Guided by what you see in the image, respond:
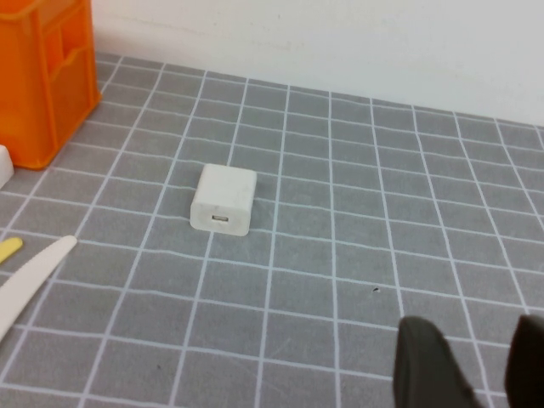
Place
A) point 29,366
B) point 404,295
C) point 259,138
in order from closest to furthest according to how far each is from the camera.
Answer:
point 29,366, point 404,295, point 259,138

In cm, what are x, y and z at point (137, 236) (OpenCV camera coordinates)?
(-9.7, 2.0, 39.0)

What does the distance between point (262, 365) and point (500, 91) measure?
42.8cm

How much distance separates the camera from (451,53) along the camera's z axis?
1.811 ft

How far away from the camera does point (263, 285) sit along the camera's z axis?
14.57 inches

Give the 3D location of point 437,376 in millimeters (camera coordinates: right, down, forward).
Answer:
(30, 29, 88)

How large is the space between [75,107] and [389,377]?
34.6 cm

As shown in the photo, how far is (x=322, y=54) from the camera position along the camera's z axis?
1.862ft

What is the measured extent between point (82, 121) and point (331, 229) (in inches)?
10.08

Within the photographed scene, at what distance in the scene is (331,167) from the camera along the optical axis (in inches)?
19.11

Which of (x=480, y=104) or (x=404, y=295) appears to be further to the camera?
(x=480, y=104)

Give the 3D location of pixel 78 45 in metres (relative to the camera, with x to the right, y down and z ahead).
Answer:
(-0.161, -0.142, 0.445)

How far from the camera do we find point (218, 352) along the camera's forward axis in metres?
0.326

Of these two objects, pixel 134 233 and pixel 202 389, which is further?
pixel 134 233

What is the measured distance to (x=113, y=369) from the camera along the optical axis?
0.310 m

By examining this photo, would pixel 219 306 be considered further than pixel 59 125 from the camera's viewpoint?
No

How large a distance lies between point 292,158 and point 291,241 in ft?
0.367

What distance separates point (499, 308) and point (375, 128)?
0.234m

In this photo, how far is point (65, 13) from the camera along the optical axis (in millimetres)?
408

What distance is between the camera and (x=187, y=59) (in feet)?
1.929

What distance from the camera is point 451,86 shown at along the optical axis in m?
0.575

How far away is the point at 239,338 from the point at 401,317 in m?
0.118

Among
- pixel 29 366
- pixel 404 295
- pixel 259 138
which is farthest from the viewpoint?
pixel 259 138
